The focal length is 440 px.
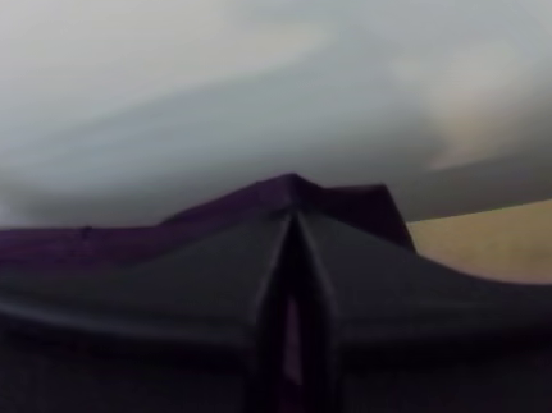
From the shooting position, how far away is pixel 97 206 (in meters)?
0.451

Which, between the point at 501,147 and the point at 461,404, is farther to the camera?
the point at 501,147

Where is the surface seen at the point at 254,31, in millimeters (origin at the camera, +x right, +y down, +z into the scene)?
(-12, -94, 224)

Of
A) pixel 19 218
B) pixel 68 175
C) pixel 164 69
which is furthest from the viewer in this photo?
pixel 19 218

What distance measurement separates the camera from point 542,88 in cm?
24.3

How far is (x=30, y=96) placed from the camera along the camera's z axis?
293mm

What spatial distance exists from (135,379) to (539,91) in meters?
0.290

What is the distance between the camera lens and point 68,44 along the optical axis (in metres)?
0.240

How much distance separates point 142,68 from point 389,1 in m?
0.155

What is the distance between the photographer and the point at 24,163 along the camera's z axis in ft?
1.280

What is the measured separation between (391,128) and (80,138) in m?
0.247

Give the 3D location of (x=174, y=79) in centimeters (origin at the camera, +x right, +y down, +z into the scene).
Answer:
(-6.5, -7.8, 26.5)

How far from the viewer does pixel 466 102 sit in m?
0.261

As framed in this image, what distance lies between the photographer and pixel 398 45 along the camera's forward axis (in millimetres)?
224

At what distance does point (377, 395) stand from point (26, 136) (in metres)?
0.391

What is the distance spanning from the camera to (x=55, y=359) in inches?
1.65

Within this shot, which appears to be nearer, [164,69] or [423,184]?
[164,69]

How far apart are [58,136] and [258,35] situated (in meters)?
0.212

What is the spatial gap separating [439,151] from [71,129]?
29.0 cm

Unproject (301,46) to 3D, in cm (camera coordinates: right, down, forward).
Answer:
(1.4, -8.8, 23.1)

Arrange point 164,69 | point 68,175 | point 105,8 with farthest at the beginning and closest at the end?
1. point 68,175
2. point 164,69
3. point 105,8

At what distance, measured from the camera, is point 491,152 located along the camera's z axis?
1.012 feet

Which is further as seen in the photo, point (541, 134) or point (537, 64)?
point (541, 134)
